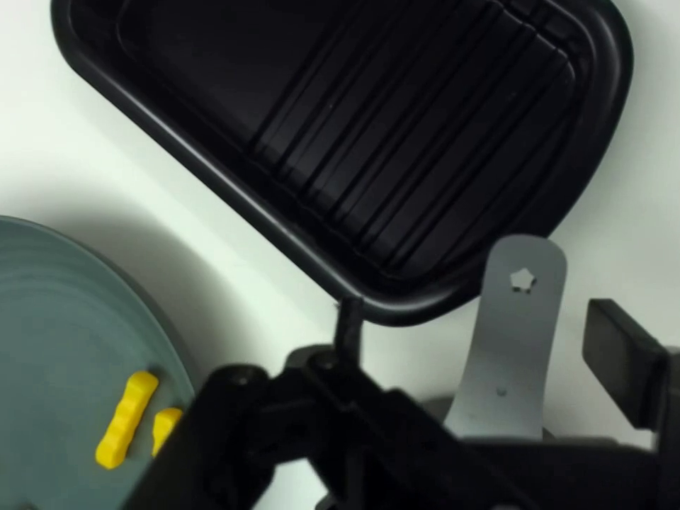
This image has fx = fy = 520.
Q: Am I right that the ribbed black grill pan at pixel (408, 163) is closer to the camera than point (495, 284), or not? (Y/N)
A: N
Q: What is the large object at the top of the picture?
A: It is a black pan or tray with a ridged base.
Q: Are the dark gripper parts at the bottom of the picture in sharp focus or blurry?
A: The dark gripper parts at the bottom look blurry.
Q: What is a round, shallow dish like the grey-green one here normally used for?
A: It is normally used for holding or serving food.
